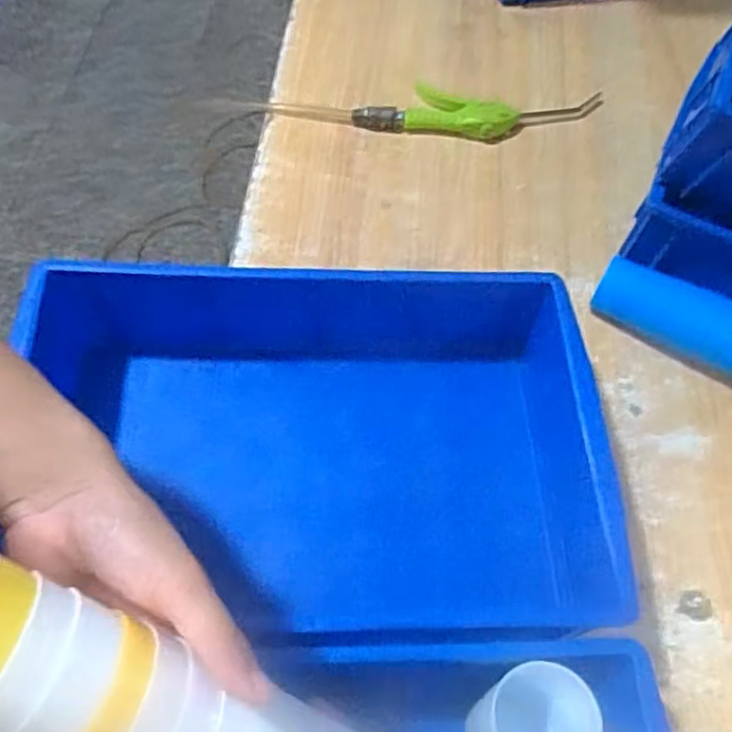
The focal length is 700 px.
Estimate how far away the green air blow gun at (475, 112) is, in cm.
78.8
